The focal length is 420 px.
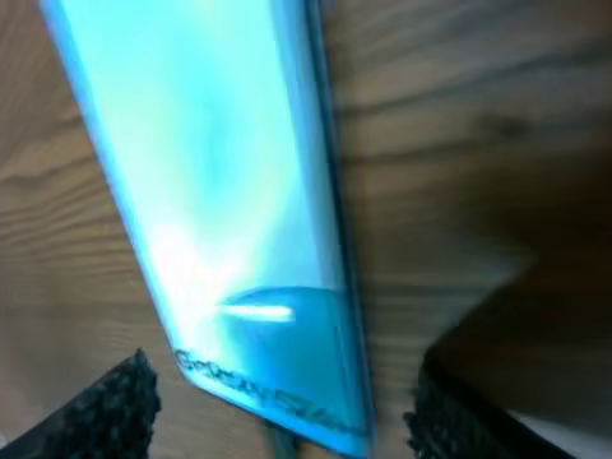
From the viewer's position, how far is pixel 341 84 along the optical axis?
7.9cm

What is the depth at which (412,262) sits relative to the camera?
8.7 cm

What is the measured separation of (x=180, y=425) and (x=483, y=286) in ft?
0.56

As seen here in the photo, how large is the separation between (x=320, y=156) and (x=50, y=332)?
24.5 cm

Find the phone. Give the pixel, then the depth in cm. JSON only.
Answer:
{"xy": [207, 191], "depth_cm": 9.9}

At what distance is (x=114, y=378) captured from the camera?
0.08 metres

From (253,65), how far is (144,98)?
35 mm

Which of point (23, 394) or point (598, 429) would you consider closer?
point (598, 429)

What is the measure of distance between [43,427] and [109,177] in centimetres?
9.5

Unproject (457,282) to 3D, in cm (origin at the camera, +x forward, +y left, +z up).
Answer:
(8.4, -3.0, -1.1)

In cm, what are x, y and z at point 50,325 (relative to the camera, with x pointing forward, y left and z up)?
(24.2, 15.4, -5.8)

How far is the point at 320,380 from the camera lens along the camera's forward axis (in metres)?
0.10

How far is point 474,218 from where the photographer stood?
2.99 inches

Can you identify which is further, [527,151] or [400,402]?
[400,402]

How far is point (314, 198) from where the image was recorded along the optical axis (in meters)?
0.08

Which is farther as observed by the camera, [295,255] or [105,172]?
[105,172]

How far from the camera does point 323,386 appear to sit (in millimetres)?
104

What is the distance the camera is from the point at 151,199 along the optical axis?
11.4 centimetres
